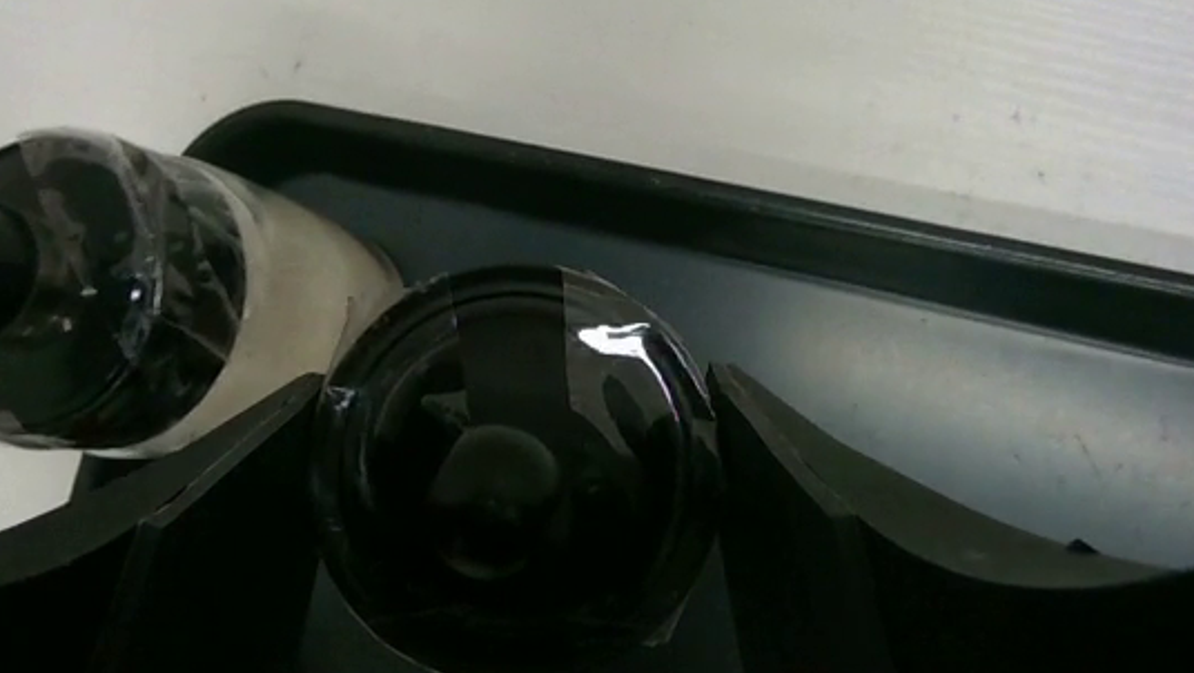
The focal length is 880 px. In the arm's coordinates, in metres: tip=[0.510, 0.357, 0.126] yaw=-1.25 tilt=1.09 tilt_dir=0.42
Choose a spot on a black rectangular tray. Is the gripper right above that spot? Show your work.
Black rectangular tray: at (1072, 393)
Going straight down, the gripper lands at: (520, 391)
Offset right in the picture ≈ 0.118 m
Offset up in the picture ≈ 0.003 m
Picture right, in the arm's axes = (cos(yaw), sin(yaw)) = (cos(-1.25), sin(-1.25)) = (0.315, -0.949)
Picture up, in the arm's axes = (-sin(yaw), cos(yaw)) = (0.949, 0.315)
Move = offset right × picture right + offset up × picture up = 0.118 × (0.315, -0.949) + 0.003 × (0.949, 0.315) = (0.040, -0.111) m
Goal = tip + move = (0.510, 0.357) + (0.040, -0.111) = (0.550, 0.246) m
Distance to move = √(0.040² + (-0.111)²) = 0.118 m
Lined up (within 0.02 m)? 0.118 ≥ 0.02, so no
